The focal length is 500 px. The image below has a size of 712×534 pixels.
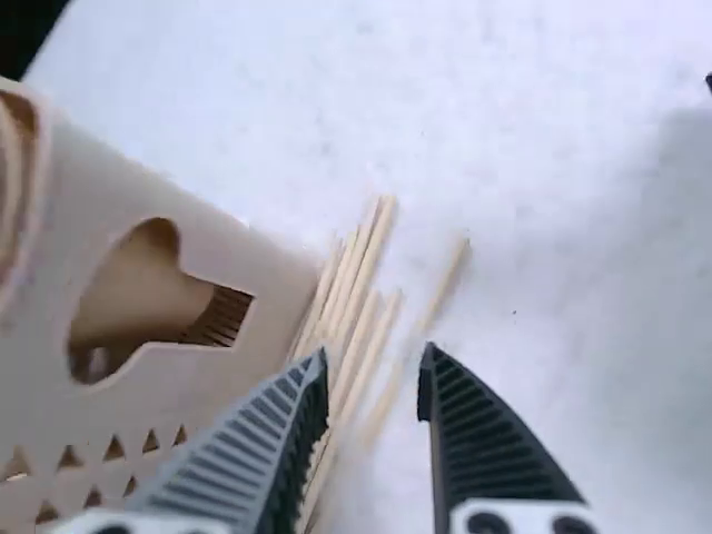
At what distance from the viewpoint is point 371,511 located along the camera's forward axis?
228mm

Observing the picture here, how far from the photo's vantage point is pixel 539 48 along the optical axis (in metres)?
0.255

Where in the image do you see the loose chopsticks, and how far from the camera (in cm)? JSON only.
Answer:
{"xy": [358, 293], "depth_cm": 25.3}

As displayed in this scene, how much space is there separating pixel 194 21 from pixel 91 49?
0.090 metres

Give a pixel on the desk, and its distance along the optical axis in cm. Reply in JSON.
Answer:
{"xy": [557, 166], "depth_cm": 23.6}

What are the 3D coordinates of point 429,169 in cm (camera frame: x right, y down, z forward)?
(3.8, -5.1, 25.8)

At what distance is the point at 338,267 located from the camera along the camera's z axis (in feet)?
0.858

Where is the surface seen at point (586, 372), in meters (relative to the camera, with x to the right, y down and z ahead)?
(0.097, 0.044, 0.212)

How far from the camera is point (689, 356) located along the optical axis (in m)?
0.201

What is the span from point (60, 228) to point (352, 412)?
0.161 metres

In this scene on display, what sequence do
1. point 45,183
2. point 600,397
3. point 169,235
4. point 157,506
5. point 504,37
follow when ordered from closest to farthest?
point 157,506 → point 45,183 → point 169,235 → point 600,397 → point 504,37

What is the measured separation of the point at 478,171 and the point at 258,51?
0.167 metres

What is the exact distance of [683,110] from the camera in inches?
8.74

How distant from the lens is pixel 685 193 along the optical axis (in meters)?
0.214

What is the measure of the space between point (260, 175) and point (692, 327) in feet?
0.741

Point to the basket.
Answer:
(134, 334)

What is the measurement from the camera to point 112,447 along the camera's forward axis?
0.545 ft

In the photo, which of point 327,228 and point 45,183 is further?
point 327,228

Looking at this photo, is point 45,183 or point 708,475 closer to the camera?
point 45,183

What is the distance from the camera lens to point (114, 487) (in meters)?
0.170
